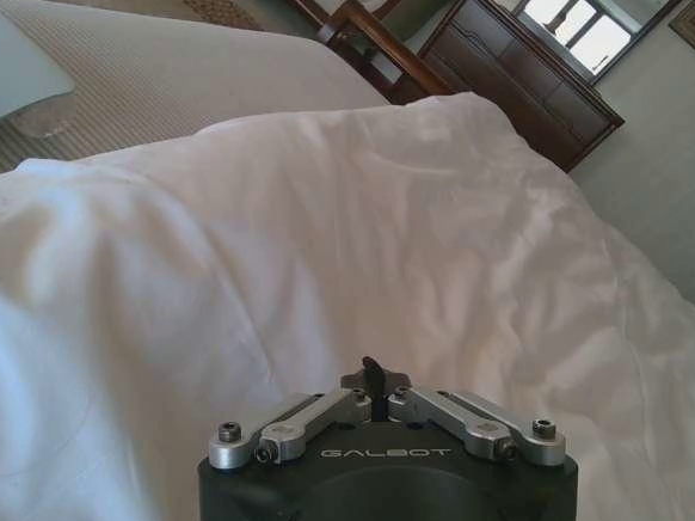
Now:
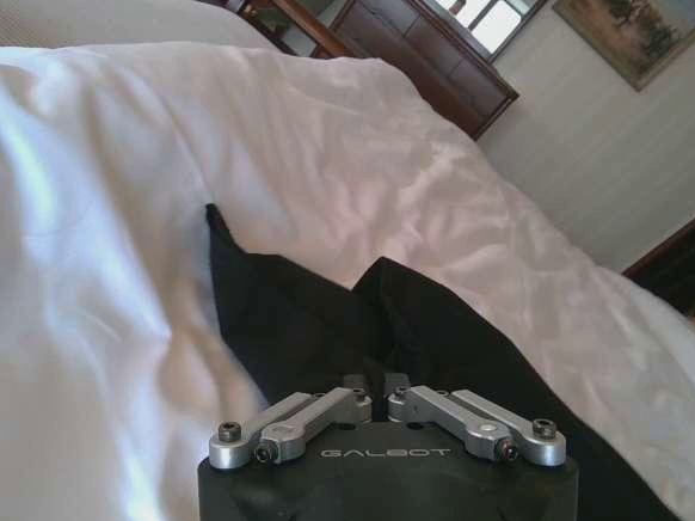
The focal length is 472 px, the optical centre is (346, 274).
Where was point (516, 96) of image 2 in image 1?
[621, 122]
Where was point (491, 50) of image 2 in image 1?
[593, 71]
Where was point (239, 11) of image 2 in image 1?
[329, 40]
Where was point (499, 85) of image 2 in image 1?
[602, 110]
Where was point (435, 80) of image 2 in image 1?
[528, 105]
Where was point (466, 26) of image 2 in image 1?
[564, 45]
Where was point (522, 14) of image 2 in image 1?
[632, 32]
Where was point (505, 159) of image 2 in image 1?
[603, 189]
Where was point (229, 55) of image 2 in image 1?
[303, 133]
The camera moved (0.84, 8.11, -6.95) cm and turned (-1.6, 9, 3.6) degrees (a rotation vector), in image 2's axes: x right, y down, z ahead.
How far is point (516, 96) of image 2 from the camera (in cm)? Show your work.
Same point in image 1: (621, 122)
Lens distortion: small
Without the rotation = (621, 122) rotated by (1.6, -9, -3.6) degrees = (522, 105)
Parallax in y = 105 - 96 = 9 px, too small to triangulate
Depth ≈ 277.2 cm
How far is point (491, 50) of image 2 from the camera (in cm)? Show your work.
Same point in image 1: (593, 71)
Lens distortion: small
Without the rotation = (593, 71) rotated by (1.6, -9, -3.6) degrees = (495, 57)
Parallax in y = 57 - 50 = 7 px, too small to triangulate
Depth ≈ 308.6 cm
